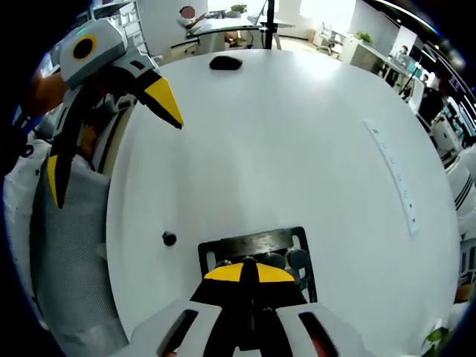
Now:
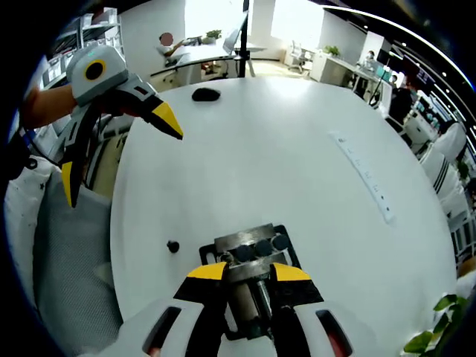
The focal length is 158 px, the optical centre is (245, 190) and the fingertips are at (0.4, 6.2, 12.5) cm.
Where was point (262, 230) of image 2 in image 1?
[278, 236]
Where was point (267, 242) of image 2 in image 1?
[281, 258]
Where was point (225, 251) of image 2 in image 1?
[228, 257]
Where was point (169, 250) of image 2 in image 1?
[164, 242]
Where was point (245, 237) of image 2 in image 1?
[254, 244]
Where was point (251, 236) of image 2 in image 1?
[262, 244]
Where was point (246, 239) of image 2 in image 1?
[255, 246]
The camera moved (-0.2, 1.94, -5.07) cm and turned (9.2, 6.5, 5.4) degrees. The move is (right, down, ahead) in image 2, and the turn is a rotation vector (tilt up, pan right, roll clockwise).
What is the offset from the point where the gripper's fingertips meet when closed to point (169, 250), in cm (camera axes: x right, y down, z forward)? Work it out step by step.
In image 1: (164, 242)
Lens distortion: large, but it has little effect on this depth
Corrected for the turn = (164, 242) rotated by (-9.2, -6.5, -5.4) degrees = (140, 287)
Disparity in y = 287 − 250 = 37 px
Pixels from centre = 287 − 190 = 97 px
Depth = (focal length × move down − pixels from centre × move ahead) ÷ disparity = (158 × 1.94 − 97 × (-5.07)) ÷ 37 = (306.52 − (-491.79)) ÷ 37 = 798.31 ÷ 37 = 21.6 cm
Right of the camera ≈ -12.0 cm
Down from the camera ≈ 9.3 cm
From the fingertips = (right, down, depth) − fingertips = (-12.0, 9.3, 21.6) − (0.4, 6.2, 12.5) = (-12.4, 3.1, 9.1) cm
Would closing now pinch that exact spot? no
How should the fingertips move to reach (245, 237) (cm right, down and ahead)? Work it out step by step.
In image 1: (254, 244)
Lens distortion: small
Corrected for the turn = (254, 244) rotated by (-9.2, -6.5, -5.4) degrees = (243, 274)
Disparity in y = 274 − 237 = 37 px
Pixels from centre = 274 − 190 = 84 px
Depth = (focal length × move down − pixels from centre × move ahead) ÷ disparity = (158 × 1.94 − 84 × (-5.07)) ÷ 37 = (306.52 − (-425.88)) ÷ 37 = 732.4 ÷ 37 = 19.8 cm
Right of the camera = (x − centre x) × depth ÷ focal length = (245 − 245) × 19.8 ÷ 158 = 0.0 cm
Down from the camera = (y − centre y) × depth ÷ focal length = (237 − 190) × 19.8 ÷ 158 = 5.9 cm
From the fingertips = (right, down, depth) − fingertips = (0.0, 5.9, 19.8) − (0.4, 6.2, 12.5) = (-0.4, -0.3, 7.3) cm
Would closing now pinch that exact spot? no
